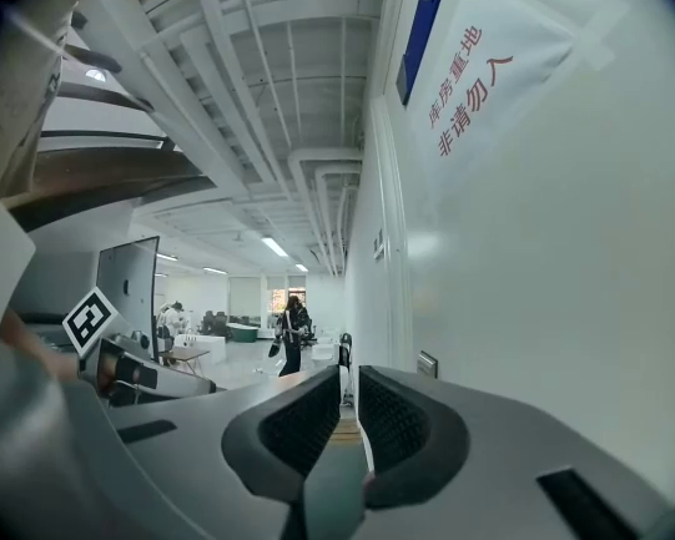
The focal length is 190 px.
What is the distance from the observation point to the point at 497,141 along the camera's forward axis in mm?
146

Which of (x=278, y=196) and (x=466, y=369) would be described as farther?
(x=278, y=196)

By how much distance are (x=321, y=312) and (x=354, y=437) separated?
2965 mm

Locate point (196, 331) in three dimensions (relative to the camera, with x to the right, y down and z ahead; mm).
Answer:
(-3557, 1507, 4009)

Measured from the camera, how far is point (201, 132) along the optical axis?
3.254ft

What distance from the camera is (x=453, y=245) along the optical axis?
259mm

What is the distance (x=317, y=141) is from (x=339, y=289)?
3.309 meters

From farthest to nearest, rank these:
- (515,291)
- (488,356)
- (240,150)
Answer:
(240,150) → (488,356) → (515,291)

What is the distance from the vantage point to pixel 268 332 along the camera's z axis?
4237mm

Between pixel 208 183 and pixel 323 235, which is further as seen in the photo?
pixel 323 235

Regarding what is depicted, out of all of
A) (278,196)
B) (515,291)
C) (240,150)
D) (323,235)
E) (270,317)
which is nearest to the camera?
(515,291)

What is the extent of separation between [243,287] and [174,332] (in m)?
2.147

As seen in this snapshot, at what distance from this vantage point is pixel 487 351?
179mm

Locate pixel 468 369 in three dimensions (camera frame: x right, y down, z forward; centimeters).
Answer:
(18.1, 13.8, 20.9)

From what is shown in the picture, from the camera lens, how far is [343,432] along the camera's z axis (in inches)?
63.29

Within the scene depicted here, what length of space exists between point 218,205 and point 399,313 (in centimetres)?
239.3

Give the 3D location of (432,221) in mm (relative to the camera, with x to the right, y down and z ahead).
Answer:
(177, -92, 325)

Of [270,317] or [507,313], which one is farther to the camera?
[270,317]

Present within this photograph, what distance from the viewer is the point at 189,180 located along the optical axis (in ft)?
5.365

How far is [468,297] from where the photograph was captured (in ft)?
0.735

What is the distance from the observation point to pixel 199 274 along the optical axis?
4164 mm

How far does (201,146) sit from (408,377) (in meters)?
1.757

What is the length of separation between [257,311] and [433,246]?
460.7cm
